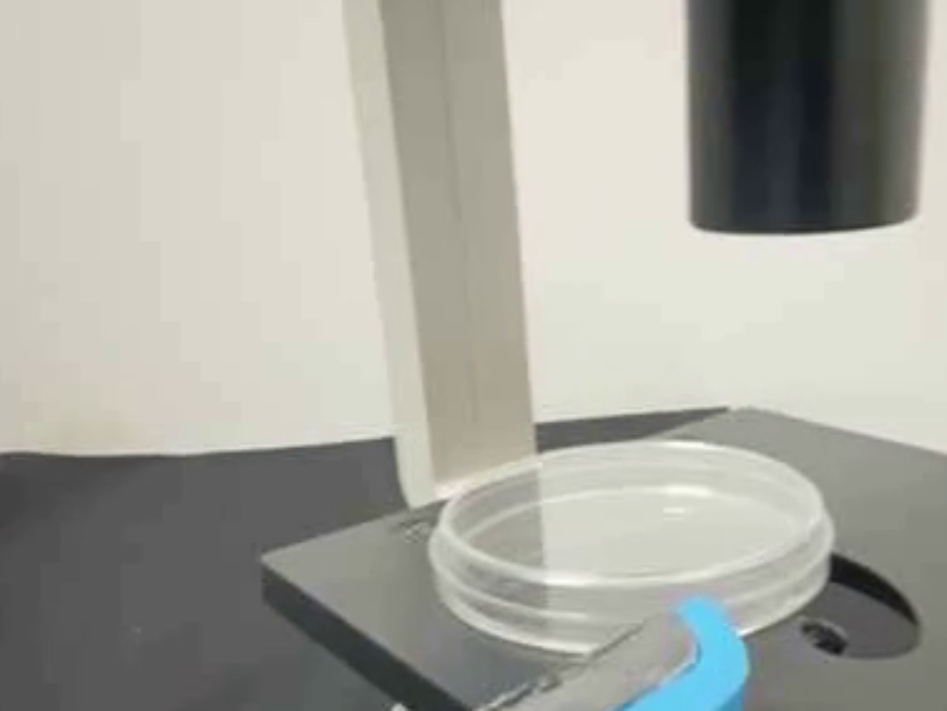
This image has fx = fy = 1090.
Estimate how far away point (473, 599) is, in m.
0.228
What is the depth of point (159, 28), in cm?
87.5
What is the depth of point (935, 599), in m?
0.227
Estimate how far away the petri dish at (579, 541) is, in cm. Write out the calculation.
Actual size ≈ 8.5 cm
Opposite edges: (434, 568), (828, 519)
Apparent size = √((828 - 434)² + (568 - 519)²) = 397 px
Distance = focal length × actual size / apparent size = 1090 × 8.5 / 397 = 23.3 cm
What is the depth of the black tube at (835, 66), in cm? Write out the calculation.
Actual size ≈ 4.2 cm
Opposite edges: (689, 66), (923, 66)
Apparent size = 923 - 689 = 234 px
Distance = focal length × actual size / apparent size = 1090 × 4.2 / 234 = 19.6 cm
